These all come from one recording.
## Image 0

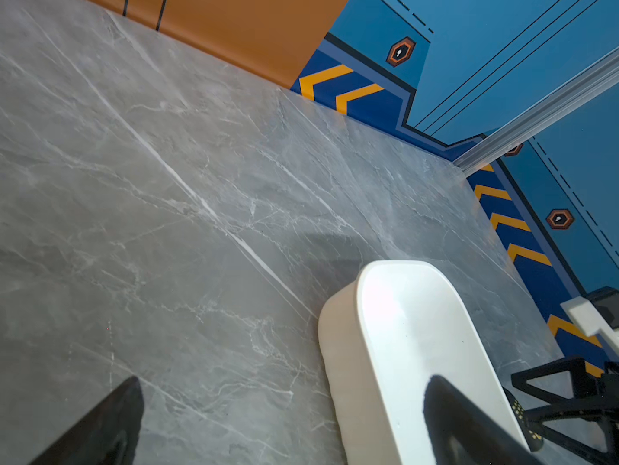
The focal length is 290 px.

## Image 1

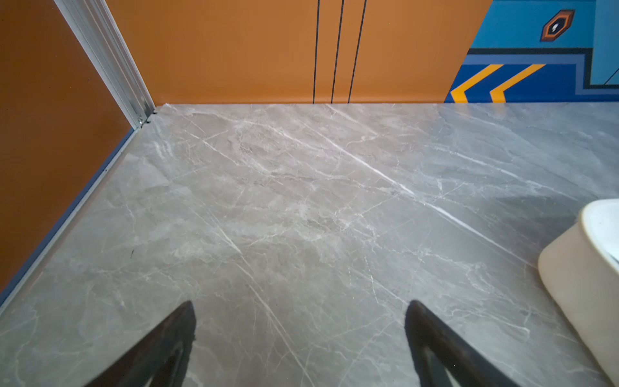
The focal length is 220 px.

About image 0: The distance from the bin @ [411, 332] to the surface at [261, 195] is 22 centimeters.
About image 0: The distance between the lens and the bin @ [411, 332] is 34 centimeters.
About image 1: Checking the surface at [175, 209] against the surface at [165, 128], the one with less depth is the surface at [175, 209].
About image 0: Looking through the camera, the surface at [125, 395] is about 8 centimeters away.
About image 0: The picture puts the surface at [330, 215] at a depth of 36 centimeters.
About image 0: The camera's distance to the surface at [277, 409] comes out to 21 centimeters.
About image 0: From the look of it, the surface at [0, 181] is 16 centimeters from the camera.
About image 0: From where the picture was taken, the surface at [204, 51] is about 38 centimeters away.
